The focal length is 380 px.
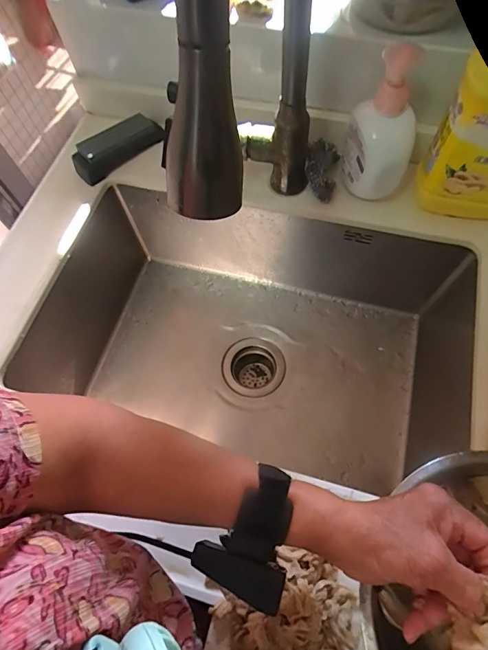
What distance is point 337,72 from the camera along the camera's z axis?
505mm

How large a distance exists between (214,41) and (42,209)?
18.72 inches

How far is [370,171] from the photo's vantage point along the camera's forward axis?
464mm

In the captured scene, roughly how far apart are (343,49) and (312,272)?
1.107ft

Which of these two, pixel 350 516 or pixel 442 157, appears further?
pixel 442 157

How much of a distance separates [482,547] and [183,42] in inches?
14.17

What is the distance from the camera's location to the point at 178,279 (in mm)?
733

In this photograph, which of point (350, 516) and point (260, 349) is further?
point (260, 349)

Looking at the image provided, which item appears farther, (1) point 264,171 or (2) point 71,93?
(2) point 71,93

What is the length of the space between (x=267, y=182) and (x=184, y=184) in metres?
0.323

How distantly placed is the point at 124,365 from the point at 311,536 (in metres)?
0.488

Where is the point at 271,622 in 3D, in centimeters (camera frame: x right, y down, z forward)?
(2.2, 24.0, 30.8)

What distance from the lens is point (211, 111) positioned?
223mm

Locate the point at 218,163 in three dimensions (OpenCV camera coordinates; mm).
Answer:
(-16, -102, 241)

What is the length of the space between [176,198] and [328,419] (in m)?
0.466

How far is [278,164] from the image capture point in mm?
496

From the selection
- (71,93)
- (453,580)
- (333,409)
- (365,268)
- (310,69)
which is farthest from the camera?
(71,93)

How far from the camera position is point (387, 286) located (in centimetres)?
71.5

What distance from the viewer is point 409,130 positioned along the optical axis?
0.439 meters

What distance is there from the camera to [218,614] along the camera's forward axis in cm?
33.4

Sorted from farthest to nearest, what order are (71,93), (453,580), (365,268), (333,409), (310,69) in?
(71,93), (365,268), (333,409), (310,69), (453,580)

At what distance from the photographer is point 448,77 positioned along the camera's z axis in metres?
0.445

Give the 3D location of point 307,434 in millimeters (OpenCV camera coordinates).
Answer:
(101, 174, 606)
